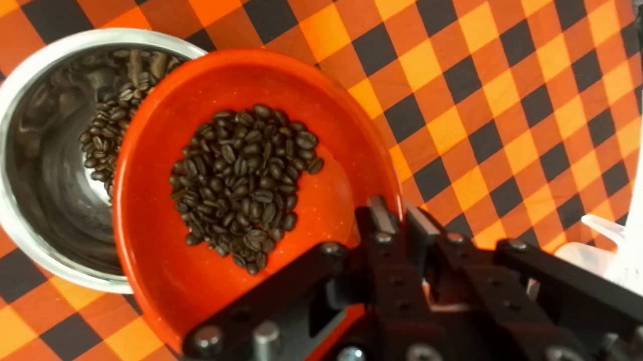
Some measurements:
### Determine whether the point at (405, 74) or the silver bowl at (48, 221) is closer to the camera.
The silver bowl at (48, 221).

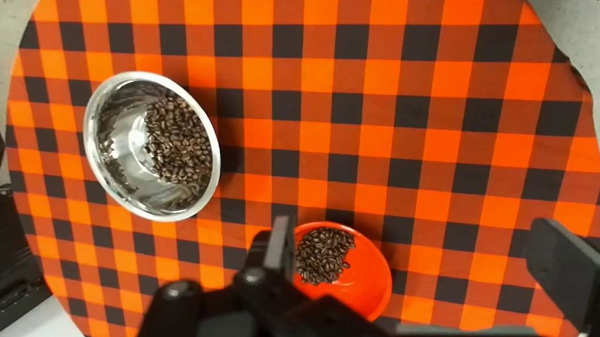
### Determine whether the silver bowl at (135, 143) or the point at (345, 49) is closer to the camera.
The point at (345, 49).

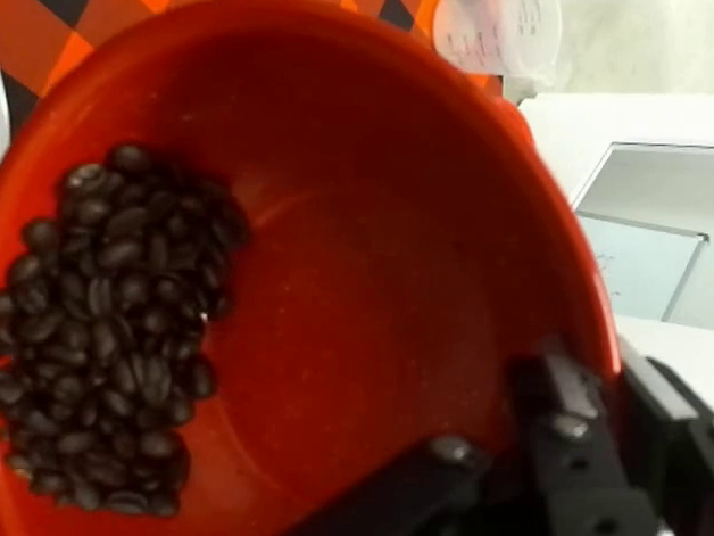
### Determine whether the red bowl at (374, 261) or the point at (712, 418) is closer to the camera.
The point at (712, 418).

